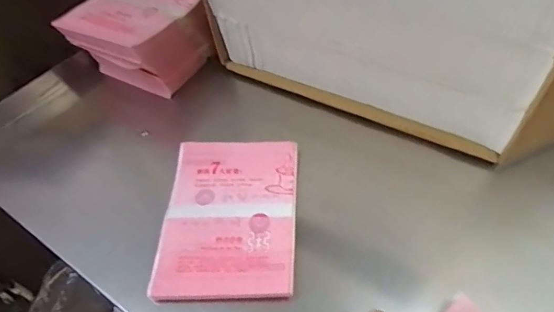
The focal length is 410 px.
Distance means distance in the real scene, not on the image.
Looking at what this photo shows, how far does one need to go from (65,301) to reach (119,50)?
0.628m

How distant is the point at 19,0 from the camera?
63.2 centimetres

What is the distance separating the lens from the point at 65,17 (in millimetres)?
501

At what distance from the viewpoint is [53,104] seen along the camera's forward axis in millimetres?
556

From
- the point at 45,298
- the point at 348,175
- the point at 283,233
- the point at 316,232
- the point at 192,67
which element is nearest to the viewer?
the point at 283,233

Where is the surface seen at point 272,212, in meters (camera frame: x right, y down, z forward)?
(-0.004, 0.054, 0.399)

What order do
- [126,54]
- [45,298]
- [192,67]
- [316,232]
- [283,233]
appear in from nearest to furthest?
[283,233], [126,54], [192,67], [316,232], [45,298]

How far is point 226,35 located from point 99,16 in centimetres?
14.6

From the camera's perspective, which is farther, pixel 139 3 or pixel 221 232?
pixel 139 3

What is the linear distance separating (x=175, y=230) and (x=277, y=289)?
0.113 metres

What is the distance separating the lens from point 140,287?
1.147m

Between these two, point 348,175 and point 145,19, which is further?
point 348,175

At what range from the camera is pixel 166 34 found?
48.7cm

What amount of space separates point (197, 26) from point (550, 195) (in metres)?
0.451

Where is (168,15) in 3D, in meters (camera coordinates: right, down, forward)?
(-0.128, -0.167, 0.496)

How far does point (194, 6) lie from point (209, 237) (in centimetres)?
29.1

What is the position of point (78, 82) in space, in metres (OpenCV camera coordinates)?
(-0.289, -0.108, 0.628)

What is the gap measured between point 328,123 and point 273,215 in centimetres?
24.2

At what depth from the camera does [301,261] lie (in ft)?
2.899

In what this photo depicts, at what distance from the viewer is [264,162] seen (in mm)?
436

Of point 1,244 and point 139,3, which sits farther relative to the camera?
point 1,244

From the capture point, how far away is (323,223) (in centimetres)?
75.2

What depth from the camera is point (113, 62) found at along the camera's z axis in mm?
493
